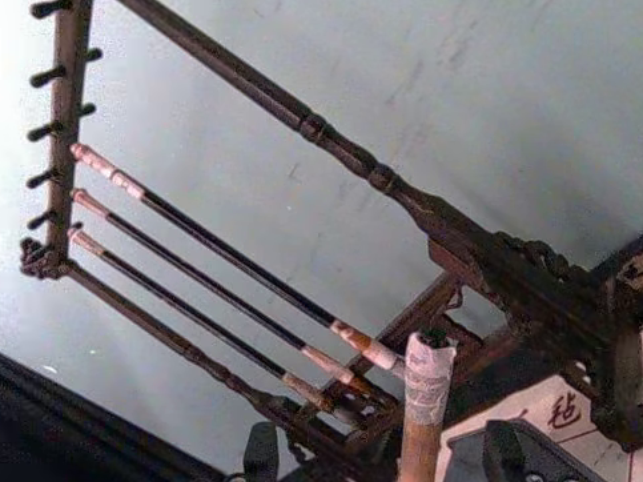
more remote of the handle at (421, 418) and the surface at (627, 212): the surface at (627, 212)
depth to the surface at (225, 449): 89cm
nearer of the surface at (212, 364) and the surface at (136, 253): the surface at (212, 364)
lens-to-surface at (426, 292) distance: 29cm
camera-to-surface at (128, 228) distance: 35cm
